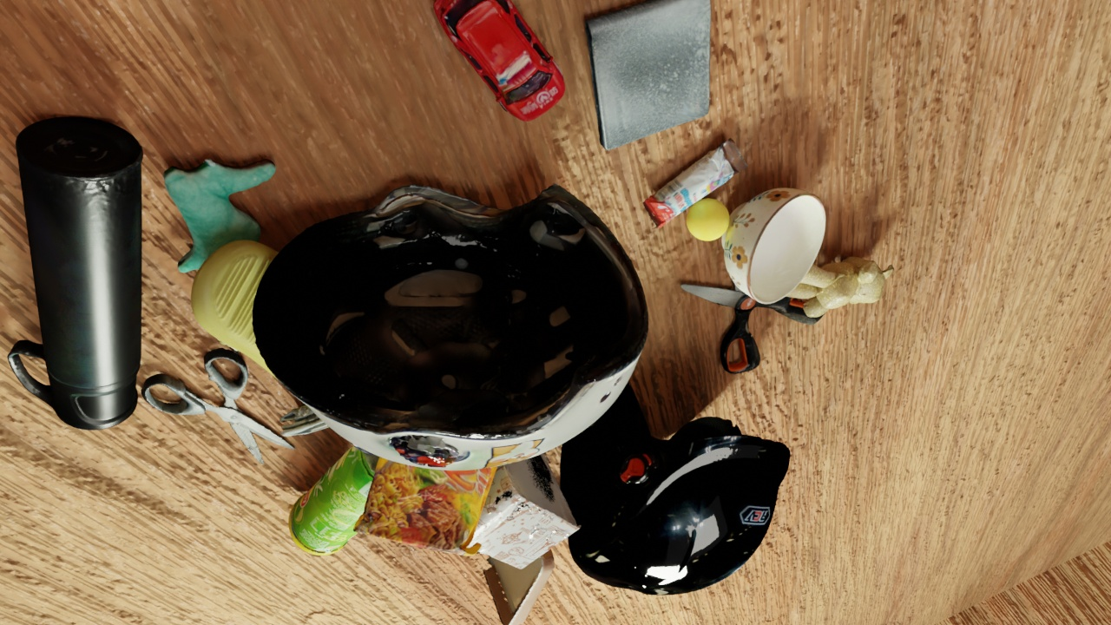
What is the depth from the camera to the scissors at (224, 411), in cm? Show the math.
Opposite edges: (204, 359), (262, 462)
True size across the view ≈ 11.0 cm
Size in the image = √((262 − 204)² + (462 − 359)²) = 118 px
Focal length ≈ 800 px
Distance = focal length × true size / size in the image = 800 × 11.0 / 118 = 74.6 cm
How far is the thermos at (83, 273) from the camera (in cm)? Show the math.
Opposite edges: (77, 115), (73, 427)
True size across the view ≈ 21.9 cm
Size in the image = √((77 − 73)² + (427 − 115)²) = 312 px
Distance = focal length × true size / size in the image = 800 × 21.9 / 312 = 56.2 cm
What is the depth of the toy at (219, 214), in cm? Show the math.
Opposite edges: (200, 165), (200, 267)
True size across the view ≈ 7.4 cm
Size in the image = 267 − 165 = 102 px
Distance = focal length × true size / size in the image = 800 × 7.4 / 102 = 58.0 cm
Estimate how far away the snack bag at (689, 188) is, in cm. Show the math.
Opposite edges: (649, 213), (740, 151)
True size across the view ≈ 10.1 cm
Size in the image = √((740 − 649)² + (213 − 151)²) = 110 px
Distance = focal length × true size / size in the image = 800 × 10.1 / 110 = 73.5 cm
